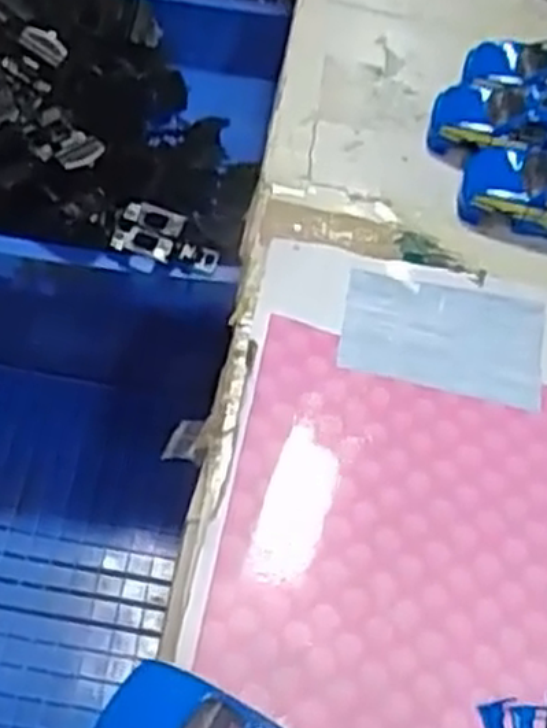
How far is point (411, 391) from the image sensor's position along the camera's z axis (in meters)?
0.530

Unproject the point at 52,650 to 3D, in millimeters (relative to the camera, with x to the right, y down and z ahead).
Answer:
(-198, 256, 881)

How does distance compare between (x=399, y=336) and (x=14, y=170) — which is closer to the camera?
(x=399, y=336)

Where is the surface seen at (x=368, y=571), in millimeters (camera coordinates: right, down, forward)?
(42, 94, 463)

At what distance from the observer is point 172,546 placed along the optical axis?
3.160 feet

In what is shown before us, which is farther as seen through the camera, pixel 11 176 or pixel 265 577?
pixel 11 176

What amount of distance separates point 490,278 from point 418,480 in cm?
14.0

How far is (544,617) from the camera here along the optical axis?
46.4 cm

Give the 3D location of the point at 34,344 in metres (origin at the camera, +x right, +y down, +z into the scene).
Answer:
(-0.256, -0.021, 1.043)

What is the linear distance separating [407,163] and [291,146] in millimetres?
74

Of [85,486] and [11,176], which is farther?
[85,486]

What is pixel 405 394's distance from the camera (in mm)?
527

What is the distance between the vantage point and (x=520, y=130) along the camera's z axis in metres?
0.628

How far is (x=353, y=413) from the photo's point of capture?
51.5cm

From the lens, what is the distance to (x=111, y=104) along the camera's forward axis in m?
0.926

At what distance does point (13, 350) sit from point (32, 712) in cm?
38.0

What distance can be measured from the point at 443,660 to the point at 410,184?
299 mm

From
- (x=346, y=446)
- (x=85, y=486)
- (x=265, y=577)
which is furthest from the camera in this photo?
(x=85, y=486)

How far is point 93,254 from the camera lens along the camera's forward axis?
2.610 feet

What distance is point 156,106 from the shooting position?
1010 mm

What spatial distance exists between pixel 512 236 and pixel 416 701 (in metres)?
0.287

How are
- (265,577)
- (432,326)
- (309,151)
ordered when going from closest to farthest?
(265,577)
(432,326)
(309,151)

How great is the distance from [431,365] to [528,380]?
5.2 centimetres
